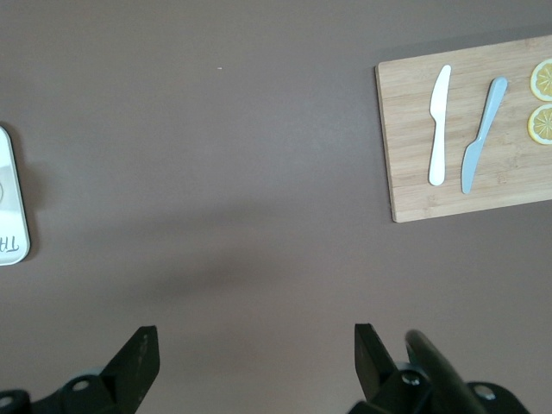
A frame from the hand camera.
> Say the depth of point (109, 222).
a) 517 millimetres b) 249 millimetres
a) 517 millimetres
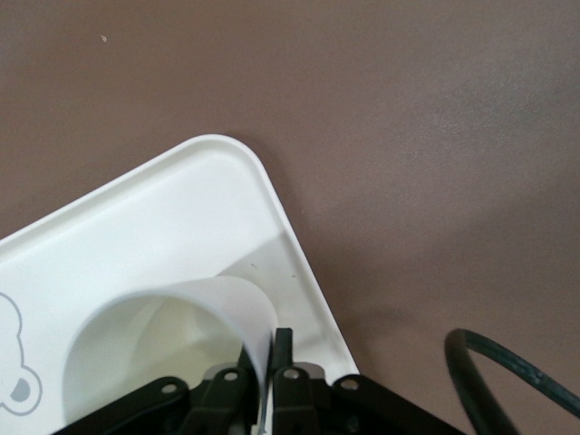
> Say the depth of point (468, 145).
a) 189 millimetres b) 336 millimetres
a) 189 millimetres
